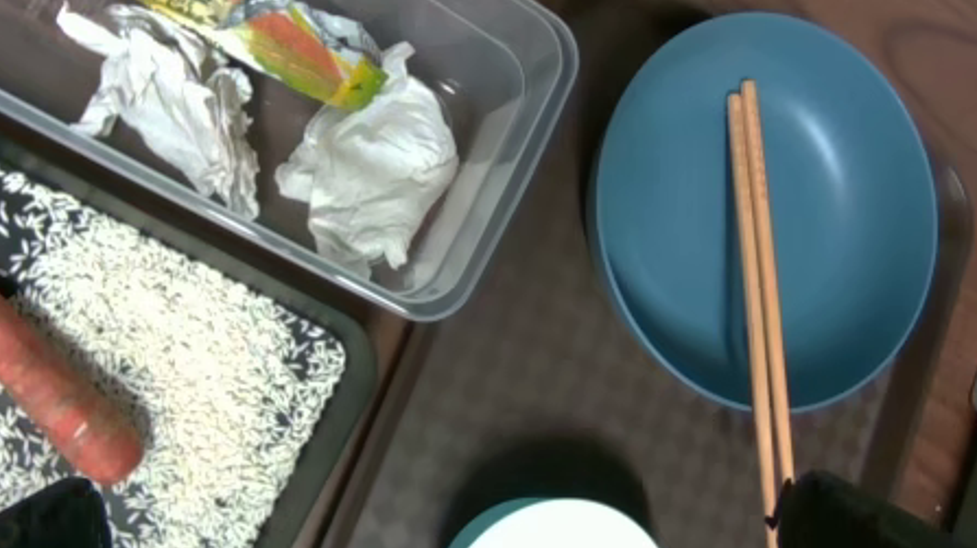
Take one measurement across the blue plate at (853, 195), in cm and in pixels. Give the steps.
Physical size ≈ 19.7 cm
Edge pixels: (634, 81), (899, 345)
Size in the image = √((899 - 634)² + (345 - 81)²) = 374 px
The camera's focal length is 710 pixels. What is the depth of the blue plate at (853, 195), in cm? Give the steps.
Depth = focal length × physical size / size in the image = 710 × 19.7 / 374 = 37.4 cm
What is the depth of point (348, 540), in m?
0.34
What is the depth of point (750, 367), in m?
0.35
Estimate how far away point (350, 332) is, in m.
0.35
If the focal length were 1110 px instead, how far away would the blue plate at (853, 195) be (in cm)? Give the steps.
Depth = focal length × physical size / size in the image = 1110 × 19.7 / 374 = 58.5 cm
